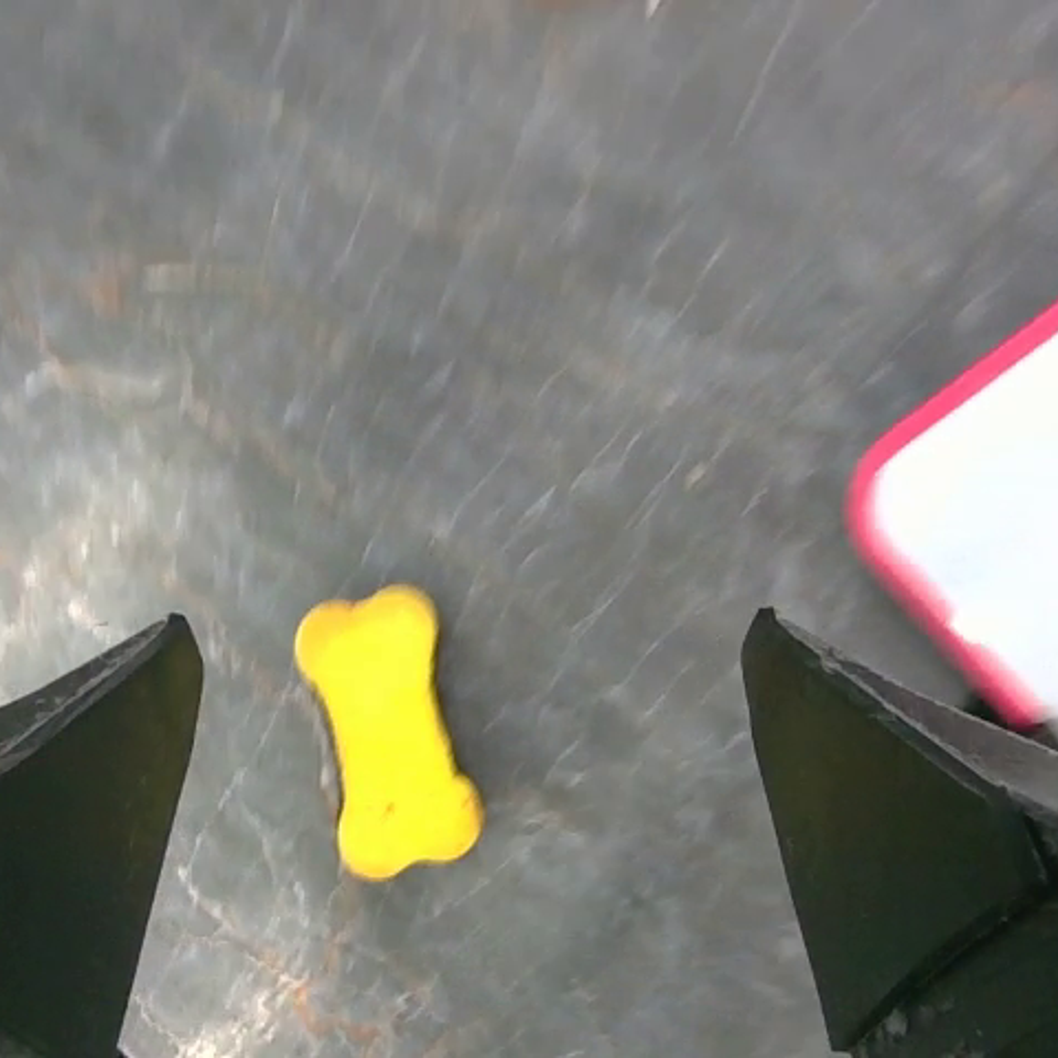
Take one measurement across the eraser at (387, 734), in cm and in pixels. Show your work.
Real span ~ 7.0 cm
Edges: (356, 600), (418, 864)
Apparent span = sqrt((418 - 356)**2 + (864 - 600)**2) = 271 px
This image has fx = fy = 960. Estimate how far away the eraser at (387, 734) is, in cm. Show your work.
Depth = focal length * real span / apparent span = 960 * 7.0 / 271 = 24.8 cm
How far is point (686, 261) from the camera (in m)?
0.295
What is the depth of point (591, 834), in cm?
26.9
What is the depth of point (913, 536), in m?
0.254
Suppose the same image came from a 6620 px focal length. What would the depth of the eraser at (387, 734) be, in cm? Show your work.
Depth = focal length * real span / apparent span = 6620 * 7.0 / 271 = 171.0 cm
